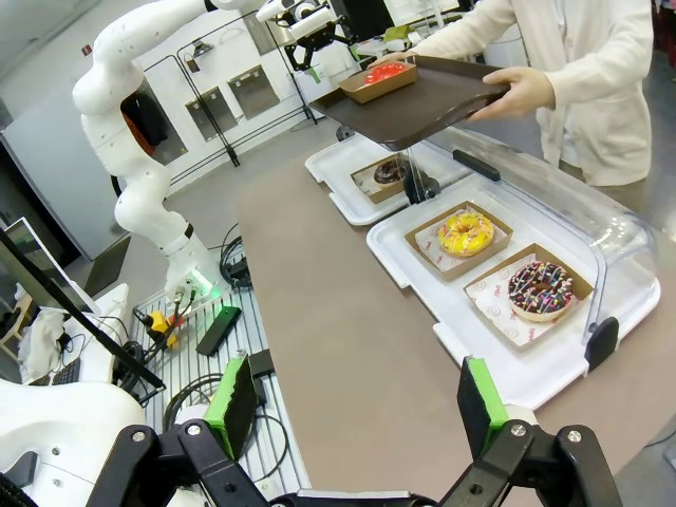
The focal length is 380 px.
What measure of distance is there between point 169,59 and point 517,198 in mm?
3857

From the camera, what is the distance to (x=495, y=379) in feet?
1.421

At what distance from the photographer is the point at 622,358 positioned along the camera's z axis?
0.379m

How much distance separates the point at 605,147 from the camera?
1.955 ft

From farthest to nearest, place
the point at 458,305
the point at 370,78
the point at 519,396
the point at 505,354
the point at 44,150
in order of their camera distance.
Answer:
1. the point at 44,150
2. the point at 370,78
3. the point at 458,305
4. the point at 505,354
5. the point at 519,396

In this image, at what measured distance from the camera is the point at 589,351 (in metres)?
0.369

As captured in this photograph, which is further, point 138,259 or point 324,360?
point 138,259

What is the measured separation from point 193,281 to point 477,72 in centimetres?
89.3

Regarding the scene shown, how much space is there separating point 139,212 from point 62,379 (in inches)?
24.59

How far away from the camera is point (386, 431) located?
1.482 ft

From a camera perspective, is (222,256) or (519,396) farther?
(222,256)

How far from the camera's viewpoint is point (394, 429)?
45.0 cm

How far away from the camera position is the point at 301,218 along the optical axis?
3.021 ft

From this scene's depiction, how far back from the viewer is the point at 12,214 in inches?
120.93

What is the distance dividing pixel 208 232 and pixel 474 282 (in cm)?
267.3

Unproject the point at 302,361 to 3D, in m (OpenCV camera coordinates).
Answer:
(-0.058, 0.156, 0.589)

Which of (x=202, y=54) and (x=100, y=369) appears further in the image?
(x=202, y=54)

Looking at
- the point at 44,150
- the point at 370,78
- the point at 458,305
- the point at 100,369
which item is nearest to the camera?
the point at 458,305

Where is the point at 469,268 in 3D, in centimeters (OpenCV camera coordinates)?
(20.5, 1.0, 58.0)

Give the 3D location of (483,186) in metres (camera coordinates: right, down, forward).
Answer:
(0.287, -0.152, 0.718)

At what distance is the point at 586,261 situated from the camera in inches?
19.60

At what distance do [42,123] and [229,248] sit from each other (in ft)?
11.738

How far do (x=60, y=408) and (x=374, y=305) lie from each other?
47.9 cm
